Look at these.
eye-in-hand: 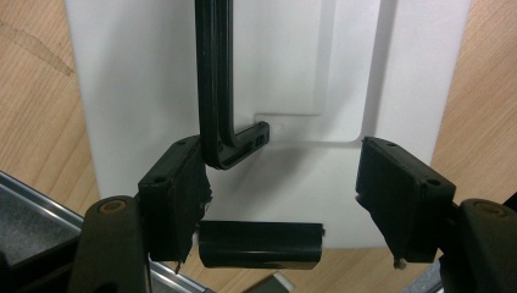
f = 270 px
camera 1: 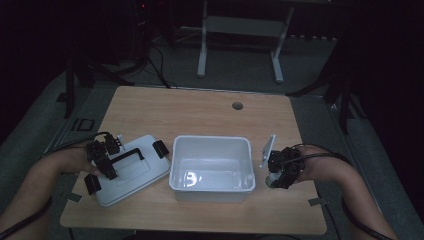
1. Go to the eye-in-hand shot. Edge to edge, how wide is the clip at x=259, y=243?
Edge to edge, the clip at x=259, y=243 spans 2.6 centimetres.
